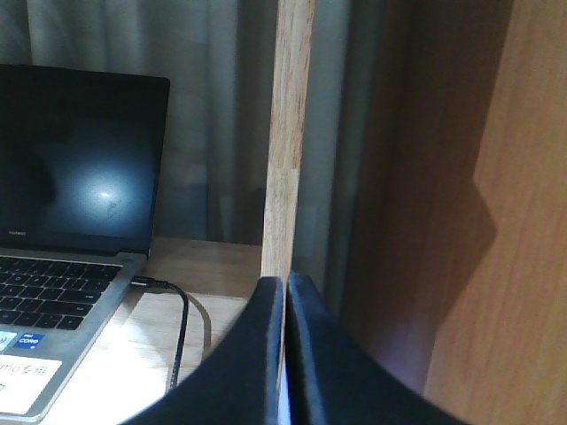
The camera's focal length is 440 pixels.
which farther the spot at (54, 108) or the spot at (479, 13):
the spot at (54, 108)
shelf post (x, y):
(288, 133)
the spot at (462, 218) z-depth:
0.38 metres
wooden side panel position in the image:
(522, 221)
